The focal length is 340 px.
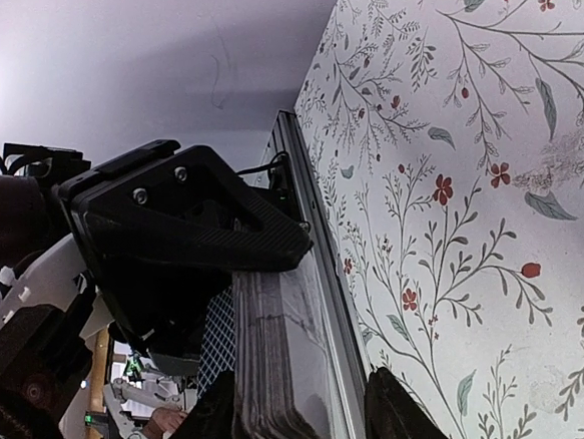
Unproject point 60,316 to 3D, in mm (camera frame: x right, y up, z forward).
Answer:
(-87, -37, 105)

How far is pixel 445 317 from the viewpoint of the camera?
0.185 meters

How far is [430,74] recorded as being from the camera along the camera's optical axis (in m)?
0.221

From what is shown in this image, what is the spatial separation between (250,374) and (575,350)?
0.134 metres

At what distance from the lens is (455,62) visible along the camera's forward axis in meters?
0.195

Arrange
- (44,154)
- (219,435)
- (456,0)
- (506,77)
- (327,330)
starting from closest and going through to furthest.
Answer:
1. (219,435)
2. (506,77)
3. (456,0)
4. (44,154)
5. (327,330)

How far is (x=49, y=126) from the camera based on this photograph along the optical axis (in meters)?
0.545

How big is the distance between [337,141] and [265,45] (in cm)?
26.3

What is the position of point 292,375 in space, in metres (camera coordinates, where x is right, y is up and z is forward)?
(0.000, -0.038, 0.077)

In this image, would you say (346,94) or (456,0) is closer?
(456,0)

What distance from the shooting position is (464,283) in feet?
0.575

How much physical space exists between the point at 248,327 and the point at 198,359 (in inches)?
2.47

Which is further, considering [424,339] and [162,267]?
[424,339]

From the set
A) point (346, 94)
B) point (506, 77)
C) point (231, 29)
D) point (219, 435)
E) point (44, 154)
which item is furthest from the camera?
point (231, 29)

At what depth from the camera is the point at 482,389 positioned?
147mm

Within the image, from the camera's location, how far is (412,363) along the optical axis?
0.204 m

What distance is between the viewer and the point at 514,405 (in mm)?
125

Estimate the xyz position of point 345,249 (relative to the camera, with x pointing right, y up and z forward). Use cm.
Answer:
(5.0, -2.8, 31.6)

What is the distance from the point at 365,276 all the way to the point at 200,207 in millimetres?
173

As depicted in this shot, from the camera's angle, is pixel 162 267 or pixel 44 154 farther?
pixel 44 154

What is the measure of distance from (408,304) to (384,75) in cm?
19.7

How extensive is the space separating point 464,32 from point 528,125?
0.295ft

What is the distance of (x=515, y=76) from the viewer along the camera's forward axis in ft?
0.487
